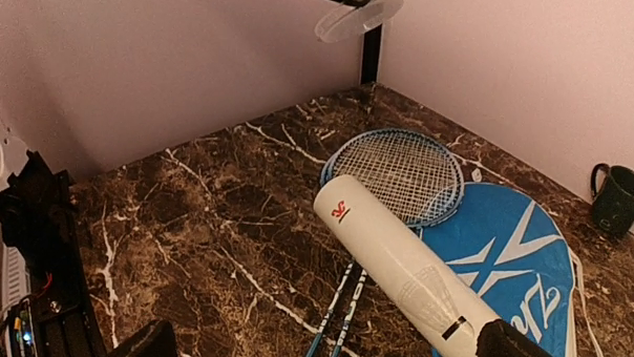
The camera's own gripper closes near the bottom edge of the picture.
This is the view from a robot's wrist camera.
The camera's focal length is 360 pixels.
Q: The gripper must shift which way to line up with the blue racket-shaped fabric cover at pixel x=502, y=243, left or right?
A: right
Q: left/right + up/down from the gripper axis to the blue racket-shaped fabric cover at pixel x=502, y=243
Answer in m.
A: right by 0.232; down by 0.193
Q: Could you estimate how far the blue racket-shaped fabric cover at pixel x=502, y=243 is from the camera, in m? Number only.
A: 0.432
